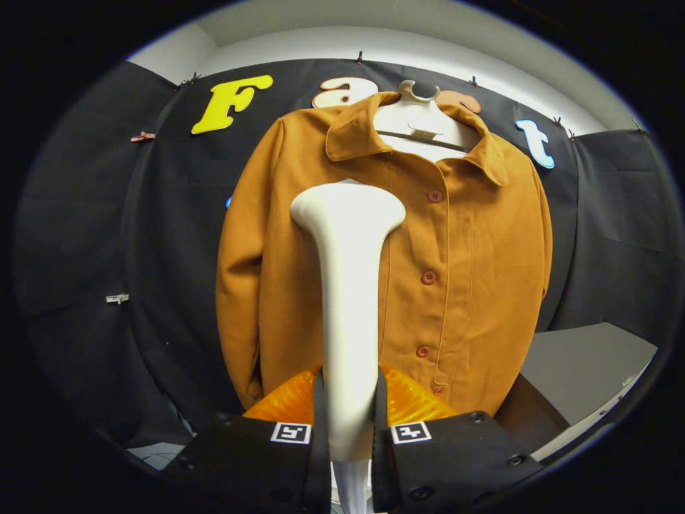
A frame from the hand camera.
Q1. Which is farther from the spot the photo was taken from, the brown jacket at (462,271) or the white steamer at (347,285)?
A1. The brown jacket.

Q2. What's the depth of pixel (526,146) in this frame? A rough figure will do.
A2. 58 centimeters.

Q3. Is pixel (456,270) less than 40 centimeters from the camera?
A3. Yes.

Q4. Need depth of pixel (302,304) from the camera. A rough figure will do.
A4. 22 centimeters.

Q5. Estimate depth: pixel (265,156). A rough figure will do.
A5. 24 centimeters.

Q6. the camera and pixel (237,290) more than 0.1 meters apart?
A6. Yes.

